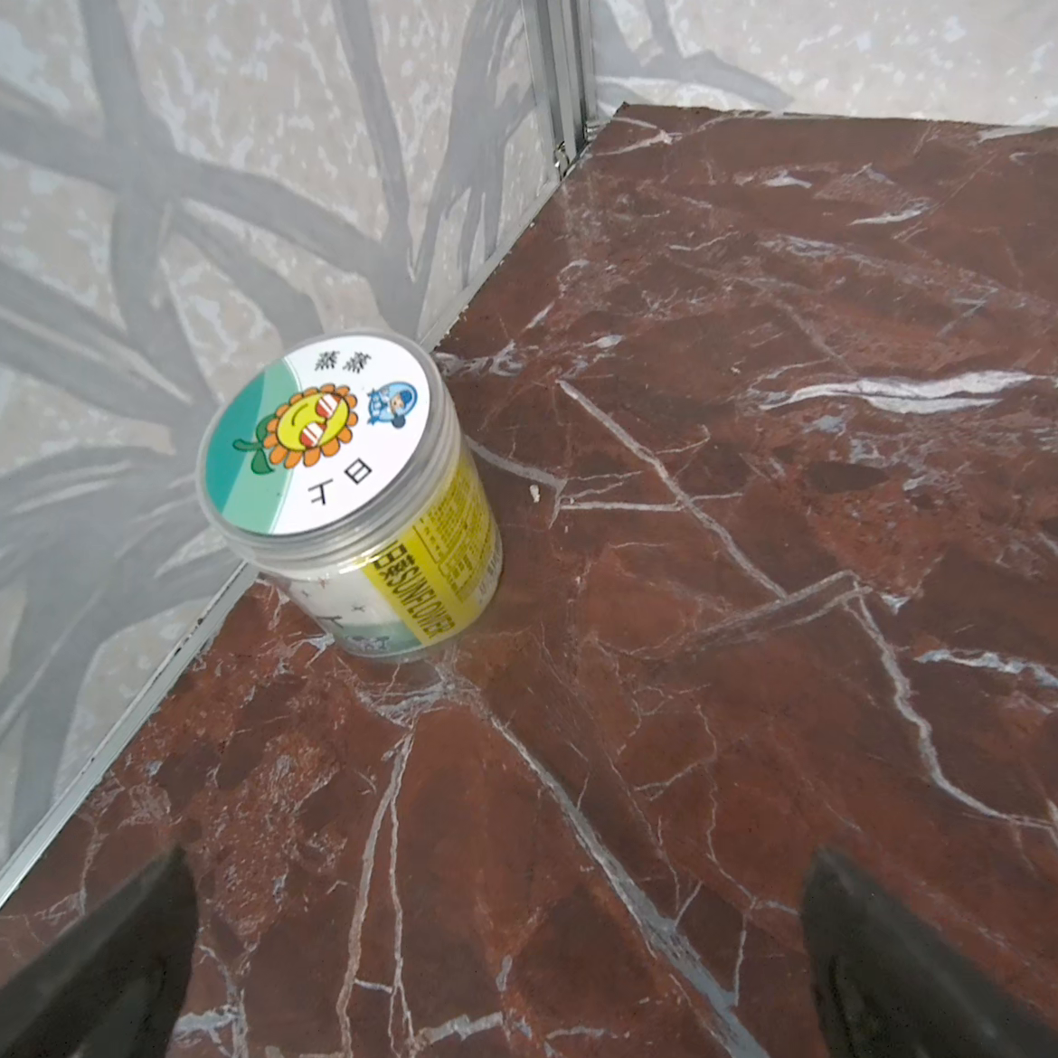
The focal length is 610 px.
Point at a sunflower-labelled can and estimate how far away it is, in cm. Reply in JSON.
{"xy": [339, 484], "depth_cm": 17.5}
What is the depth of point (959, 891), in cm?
16.6
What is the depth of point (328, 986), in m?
0.189
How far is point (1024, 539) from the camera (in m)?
0.210
